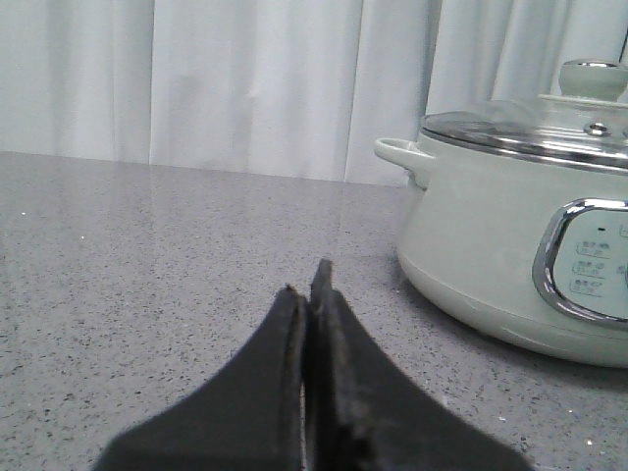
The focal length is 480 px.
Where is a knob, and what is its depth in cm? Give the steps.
Location: (594, 78)
Endpoints: (591, 97), (595, 60)
Size in the image = sqrt((595 - 591)^2 + (97 - 60)^2) = 37 px
Actual size ≈ 2.6 cm
Distance from the camera = focal length * actual size / size in the image = 480 * 2.6 / 37 = 33.7 cm
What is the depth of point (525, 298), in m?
0.298
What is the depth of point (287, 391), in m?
0.077
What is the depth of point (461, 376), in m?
0.293
